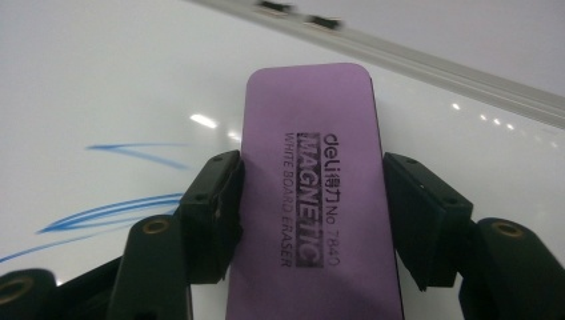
Input: Give me the range from the camera to the point at x=351, y=182. (in millimetres) Roughly is fine.
Output: The range from the camera to the point at x=351, y=182 is 86 mm.
Input: What's the z-distance of the point at x=485, y=18 from the camera, in millimetres? Roughly is fine.
Output: The camera is separated from the point at x=485, y=18 by 179 mm.
Input: Guess how far the point at x=108, y=147 is from the lens. (in millimetres) Roughly is fine.
Output: In camera coordinates, the point at x=108, y=147 has a depth of 142 mm.
